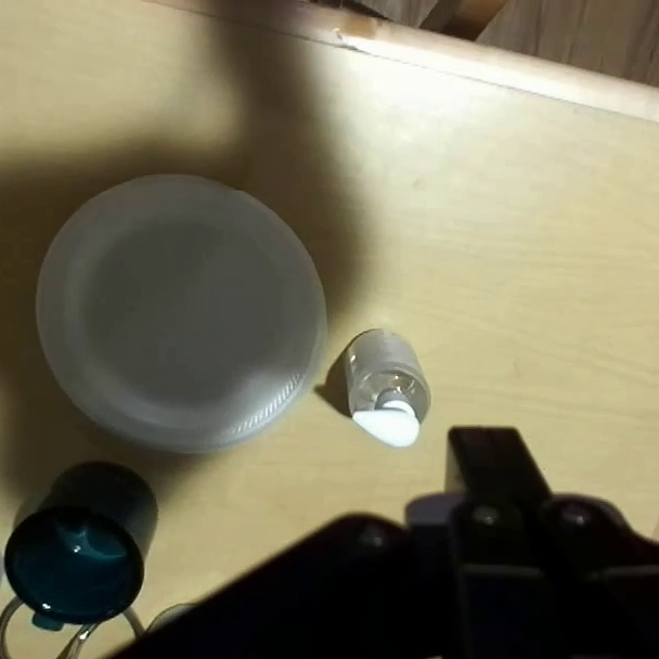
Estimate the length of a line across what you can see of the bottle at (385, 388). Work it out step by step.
True span ≈ 5.7 cm
Edges: (348, 390), (427, 386)
Apparent span = √((427 − 348)² + (390 − 386)²) = 79 px
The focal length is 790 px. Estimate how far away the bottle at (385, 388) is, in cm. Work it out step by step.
Distance from the camera = focal length × true span / apparent span = 790 × 5.7 / 79 = 57.0 cm
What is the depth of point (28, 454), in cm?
66.0
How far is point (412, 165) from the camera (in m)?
0.601
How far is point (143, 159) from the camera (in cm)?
58.8
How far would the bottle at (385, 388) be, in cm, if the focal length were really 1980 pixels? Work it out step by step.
Distance from the camera = focal length × true span / apparent span = 1980 × 5.7 / 79 = 142.9 cm
